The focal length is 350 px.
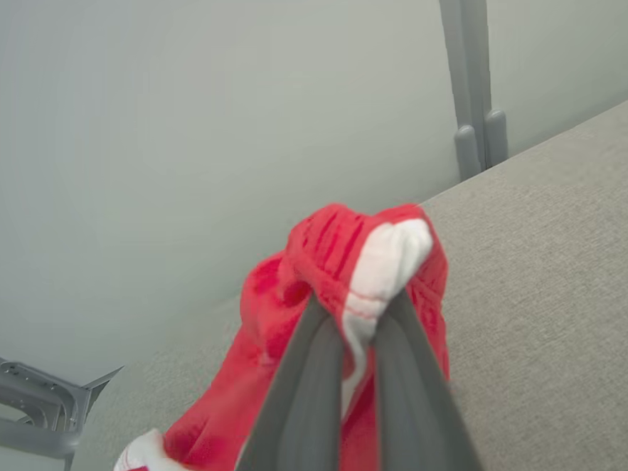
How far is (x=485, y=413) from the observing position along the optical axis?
0.208 meters

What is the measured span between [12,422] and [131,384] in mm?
476

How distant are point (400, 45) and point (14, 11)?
0.475 meters

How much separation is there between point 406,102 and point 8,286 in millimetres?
729

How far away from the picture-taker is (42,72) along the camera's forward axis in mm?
425

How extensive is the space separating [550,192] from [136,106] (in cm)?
50.6

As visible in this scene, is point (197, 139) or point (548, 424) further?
point (197, 139)

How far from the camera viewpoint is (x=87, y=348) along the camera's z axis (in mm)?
749

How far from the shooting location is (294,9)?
0.440 metres

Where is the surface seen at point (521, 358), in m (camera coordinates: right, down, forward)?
(0.138, 0.082, 0.219)

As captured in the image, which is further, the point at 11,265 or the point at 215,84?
the point at 11,265

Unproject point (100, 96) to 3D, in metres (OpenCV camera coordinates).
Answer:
(-0.273, -0.179, 0.457)

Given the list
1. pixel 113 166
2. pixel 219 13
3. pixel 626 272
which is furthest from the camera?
pixel 113 166

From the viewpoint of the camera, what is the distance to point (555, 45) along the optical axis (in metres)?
0.544

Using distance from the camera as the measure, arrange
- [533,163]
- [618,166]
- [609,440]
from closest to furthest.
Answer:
[609,440] < [618,166] < [533,163]

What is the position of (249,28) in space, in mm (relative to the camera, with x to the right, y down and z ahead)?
(-83, -267, 444)

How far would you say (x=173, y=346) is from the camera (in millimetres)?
374

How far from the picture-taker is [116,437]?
12.95 inches

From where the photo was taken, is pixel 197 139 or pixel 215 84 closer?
pixel 215 84

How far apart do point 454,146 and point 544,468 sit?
56.6 centimetres

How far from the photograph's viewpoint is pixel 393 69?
517 mm

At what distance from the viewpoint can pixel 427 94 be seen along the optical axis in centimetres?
55.5

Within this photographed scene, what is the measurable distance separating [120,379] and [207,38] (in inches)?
16.23
